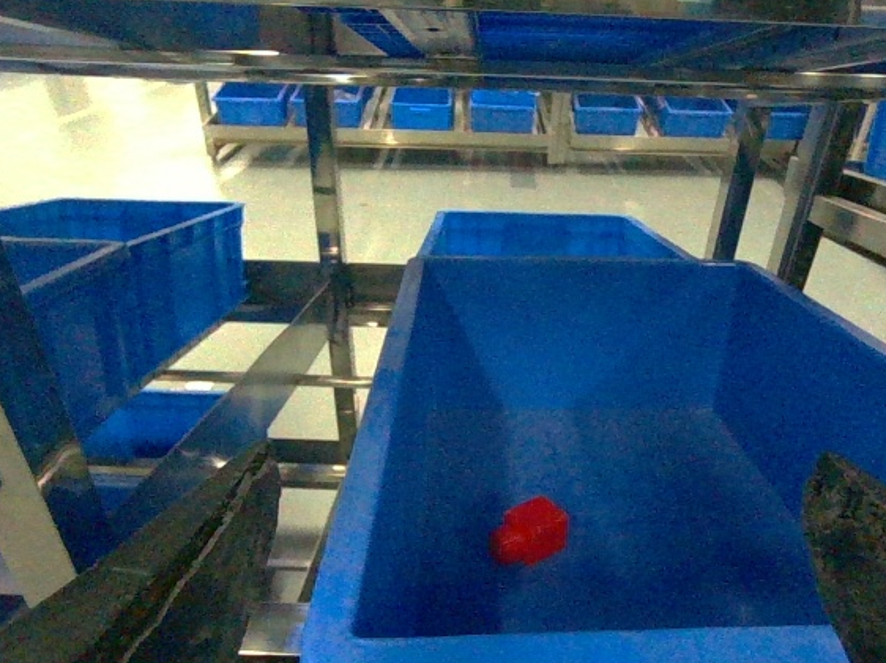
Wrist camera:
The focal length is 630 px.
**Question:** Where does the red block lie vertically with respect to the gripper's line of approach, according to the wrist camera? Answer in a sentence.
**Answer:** Moving 292 mm down aligns it.

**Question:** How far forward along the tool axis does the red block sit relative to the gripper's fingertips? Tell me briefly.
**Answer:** 247 mm along the approach axis.

